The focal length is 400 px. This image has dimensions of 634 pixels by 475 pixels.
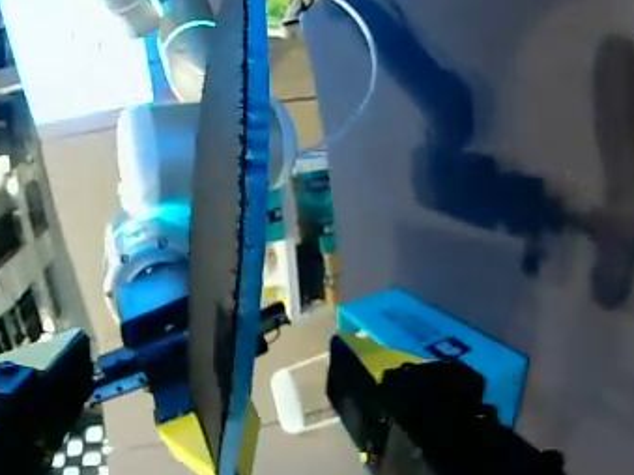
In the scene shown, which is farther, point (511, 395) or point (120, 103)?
point (120, 103)

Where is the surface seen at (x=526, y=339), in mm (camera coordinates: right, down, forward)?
(298, 144, 482)

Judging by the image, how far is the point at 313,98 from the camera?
7.817 feet

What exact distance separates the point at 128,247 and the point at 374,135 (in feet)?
1.929

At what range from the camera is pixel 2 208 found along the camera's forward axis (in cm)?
473.6

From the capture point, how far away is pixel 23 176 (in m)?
5.197

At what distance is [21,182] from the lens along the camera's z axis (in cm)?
520.5

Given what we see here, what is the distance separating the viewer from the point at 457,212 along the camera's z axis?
1.944 feet

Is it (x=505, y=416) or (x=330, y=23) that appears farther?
(x=330, y=23)

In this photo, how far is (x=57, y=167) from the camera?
192.5cm

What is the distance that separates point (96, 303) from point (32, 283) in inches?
176.62

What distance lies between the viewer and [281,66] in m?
2.167

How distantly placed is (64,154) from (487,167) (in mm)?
2224

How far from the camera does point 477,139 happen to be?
1.680 feet

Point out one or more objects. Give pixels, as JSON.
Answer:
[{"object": "insole", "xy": [223, 272]}]

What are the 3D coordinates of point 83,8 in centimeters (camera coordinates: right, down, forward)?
(-98.5, -101.5, 130.3)

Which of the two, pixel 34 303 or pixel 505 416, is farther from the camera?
pixel 34 303

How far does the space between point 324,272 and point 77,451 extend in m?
5.367
